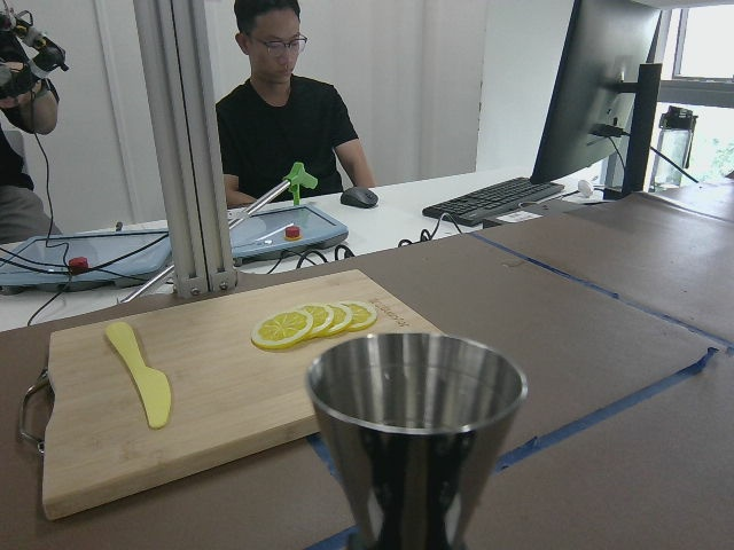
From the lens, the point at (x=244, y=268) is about 0.96 meters away.
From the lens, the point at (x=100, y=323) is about 0.52 meters away.
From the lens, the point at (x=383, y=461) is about 0.17 meters away.
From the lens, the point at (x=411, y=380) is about 0.21 meters away.
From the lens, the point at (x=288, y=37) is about 1.56 meters away.
